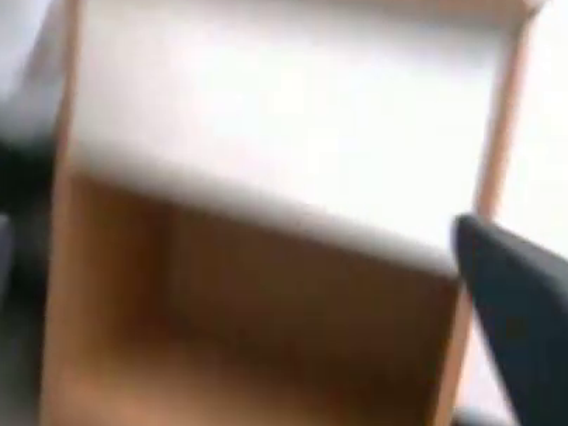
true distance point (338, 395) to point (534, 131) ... 33 cm
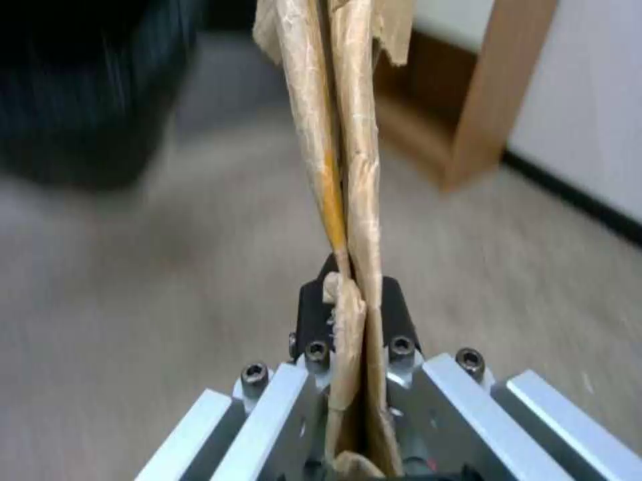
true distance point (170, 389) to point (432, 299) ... 45 cm
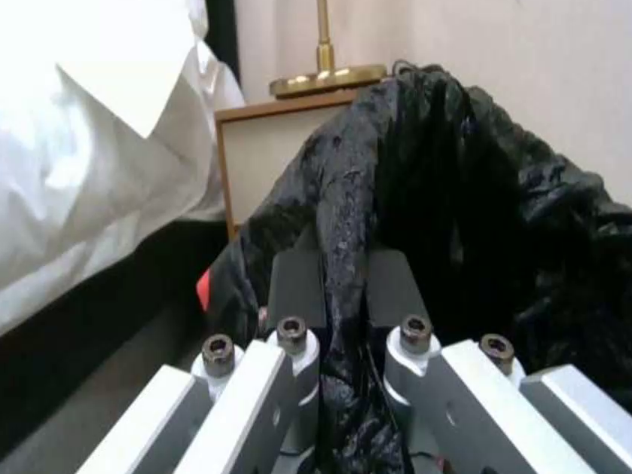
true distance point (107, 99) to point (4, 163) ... 11 cm
